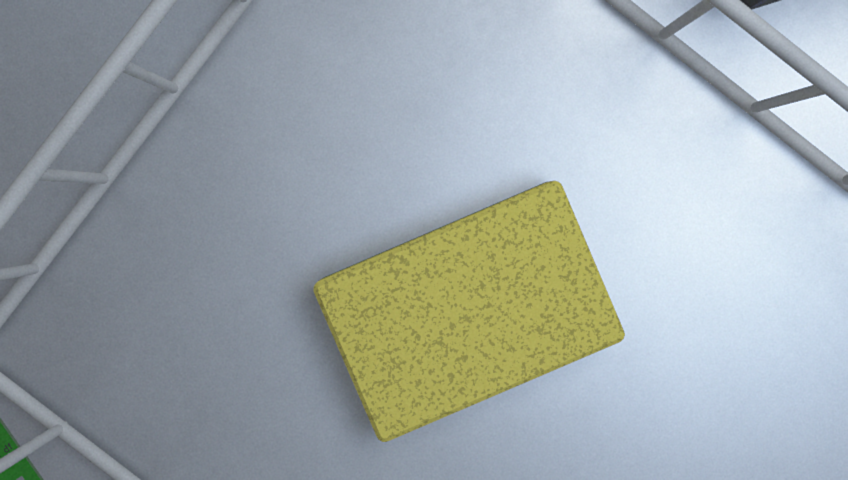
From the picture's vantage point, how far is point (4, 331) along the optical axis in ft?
1.548

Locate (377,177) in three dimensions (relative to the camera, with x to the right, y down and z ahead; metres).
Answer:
(-0.020, -0.027, 0.470)

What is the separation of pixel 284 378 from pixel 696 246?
0.189m

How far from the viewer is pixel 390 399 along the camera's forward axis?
448 mm

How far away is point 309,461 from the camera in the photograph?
18.67 inches

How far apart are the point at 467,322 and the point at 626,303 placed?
7.5 centimetres

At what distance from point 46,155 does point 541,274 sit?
7.80 inches

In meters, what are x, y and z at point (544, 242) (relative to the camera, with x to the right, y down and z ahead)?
(0.050, 0.001, 0.446)

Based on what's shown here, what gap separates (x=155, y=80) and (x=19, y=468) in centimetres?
108.1

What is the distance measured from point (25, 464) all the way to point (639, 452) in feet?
3.561

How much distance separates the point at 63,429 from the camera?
0.466 m

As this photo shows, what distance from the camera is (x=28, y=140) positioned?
469 millimetres

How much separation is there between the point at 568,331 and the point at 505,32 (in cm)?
13.2

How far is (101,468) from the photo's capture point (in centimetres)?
46.7

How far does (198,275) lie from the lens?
0.471 m

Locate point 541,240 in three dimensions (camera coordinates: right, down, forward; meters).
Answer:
(0.049, 0.000, 0.446)

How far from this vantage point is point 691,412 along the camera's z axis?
0.474 metres

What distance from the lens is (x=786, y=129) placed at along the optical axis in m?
0.462
